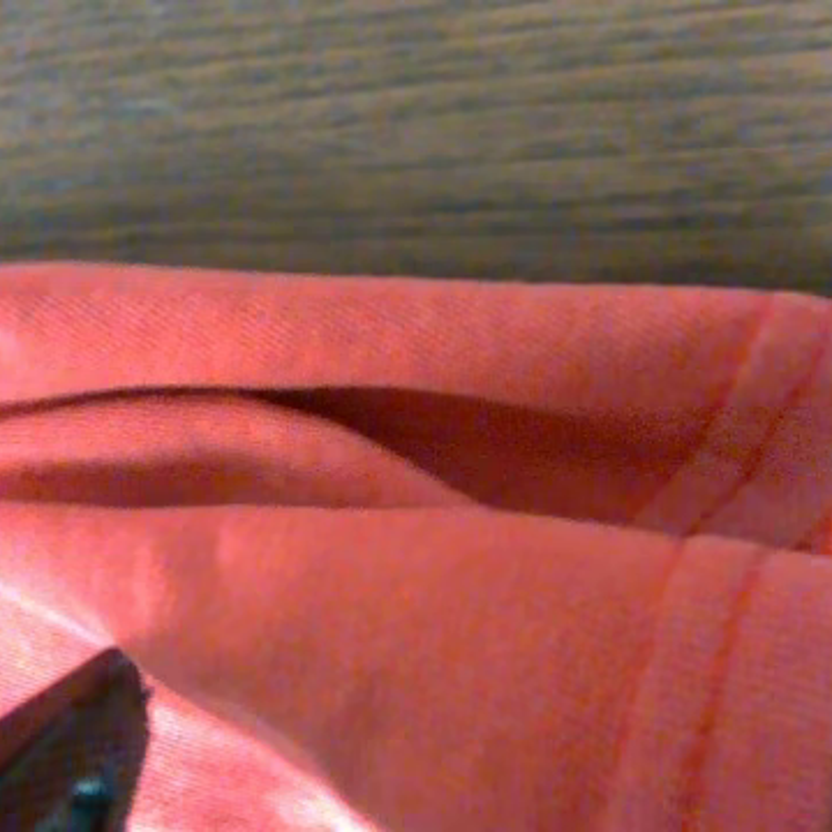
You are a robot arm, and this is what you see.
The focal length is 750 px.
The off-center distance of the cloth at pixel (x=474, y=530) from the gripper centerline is 0.9 cm right.
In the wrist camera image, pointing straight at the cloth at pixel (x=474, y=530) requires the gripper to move up.
